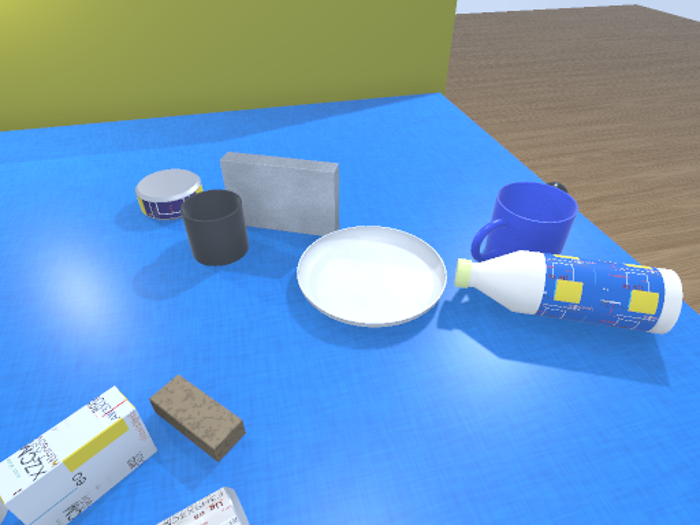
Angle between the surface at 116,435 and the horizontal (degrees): 90
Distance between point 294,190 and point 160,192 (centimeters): 18.8
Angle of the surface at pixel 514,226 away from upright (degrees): 0
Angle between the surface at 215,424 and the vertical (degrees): 90
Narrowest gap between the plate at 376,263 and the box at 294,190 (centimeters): 0.9
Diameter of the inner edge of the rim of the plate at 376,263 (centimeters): 16.2
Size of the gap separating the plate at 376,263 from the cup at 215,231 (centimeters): 7.5
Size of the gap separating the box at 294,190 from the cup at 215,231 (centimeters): 1.7
